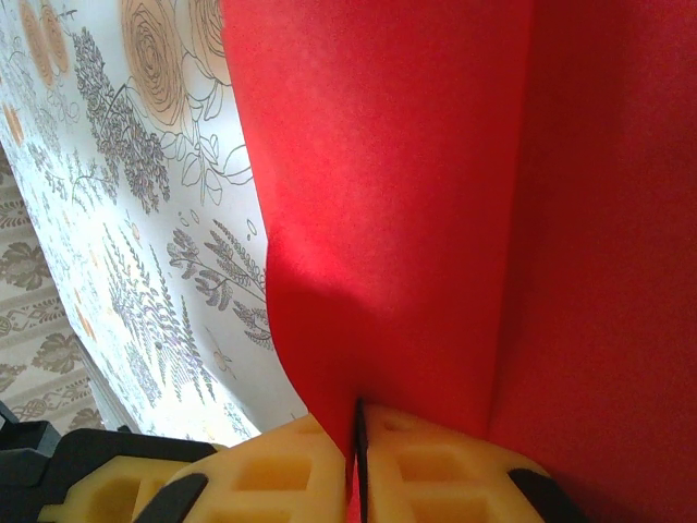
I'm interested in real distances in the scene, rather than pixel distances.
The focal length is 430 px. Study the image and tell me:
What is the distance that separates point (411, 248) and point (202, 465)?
0.047 m

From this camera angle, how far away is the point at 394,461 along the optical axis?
0.067 meters

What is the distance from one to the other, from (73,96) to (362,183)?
0.189 meters

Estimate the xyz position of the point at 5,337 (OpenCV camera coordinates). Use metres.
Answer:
(-0.471, 0.103, 0.572)

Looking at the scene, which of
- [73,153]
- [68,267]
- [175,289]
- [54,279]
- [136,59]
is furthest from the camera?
[54,279]

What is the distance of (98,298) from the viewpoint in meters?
0.328

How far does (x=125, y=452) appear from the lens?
0.109 metres

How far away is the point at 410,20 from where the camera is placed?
0.053m

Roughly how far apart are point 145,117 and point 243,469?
0.381 feet

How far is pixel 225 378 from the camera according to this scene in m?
0.161

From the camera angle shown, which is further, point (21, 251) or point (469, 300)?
point (21, 251)

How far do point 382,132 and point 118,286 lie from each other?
24.4 cm

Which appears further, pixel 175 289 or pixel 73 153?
pixel 73 153

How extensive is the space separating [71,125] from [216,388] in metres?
0.153

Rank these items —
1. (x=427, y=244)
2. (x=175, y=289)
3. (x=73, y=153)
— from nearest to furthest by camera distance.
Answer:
(x=427, y=244)
(x=175, y=289)
(x=73, y=153)

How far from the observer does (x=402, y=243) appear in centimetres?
6.5

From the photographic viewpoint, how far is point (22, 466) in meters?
0.099

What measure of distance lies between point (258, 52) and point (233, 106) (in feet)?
0.079

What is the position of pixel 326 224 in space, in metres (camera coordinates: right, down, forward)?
(-0.004, -0.006, 0.075)

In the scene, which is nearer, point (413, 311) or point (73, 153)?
point (413, 311)

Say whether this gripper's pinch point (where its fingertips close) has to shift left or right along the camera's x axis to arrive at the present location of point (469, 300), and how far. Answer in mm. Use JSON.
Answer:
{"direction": "right", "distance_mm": 16}

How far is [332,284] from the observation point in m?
0.077

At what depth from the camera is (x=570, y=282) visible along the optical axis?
0.052 meters

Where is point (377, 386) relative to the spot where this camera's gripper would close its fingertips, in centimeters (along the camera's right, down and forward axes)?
(0.4, -1.2, -1.3)

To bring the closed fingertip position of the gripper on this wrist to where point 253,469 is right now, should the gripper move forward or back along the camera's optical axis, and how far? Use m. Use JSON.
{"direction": "back", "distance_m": 0.027}

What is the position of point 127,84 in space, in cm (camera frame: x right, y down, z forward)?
(-7.3, -5.8, 13.8)

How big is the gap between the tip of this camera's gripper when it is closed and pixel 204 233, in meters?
0.074
